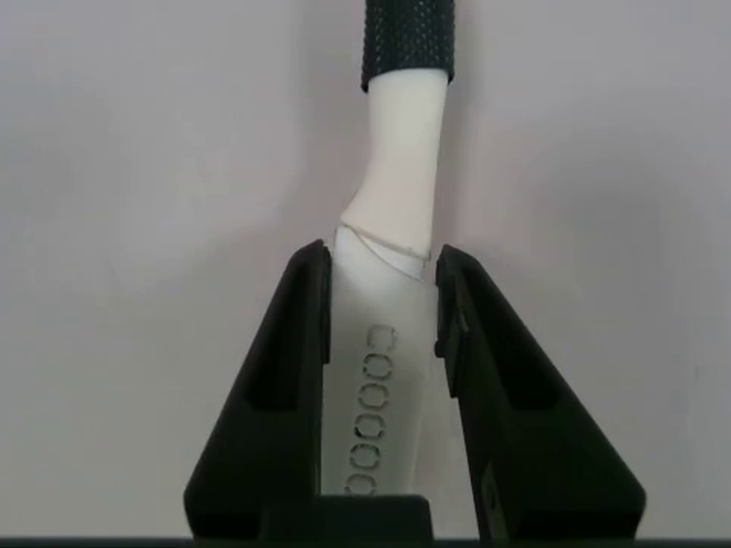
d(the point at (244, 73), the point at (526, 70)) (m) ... 0.080
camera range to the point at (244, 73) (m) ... 0.140
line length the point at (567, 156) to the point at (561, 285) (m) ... 0.036
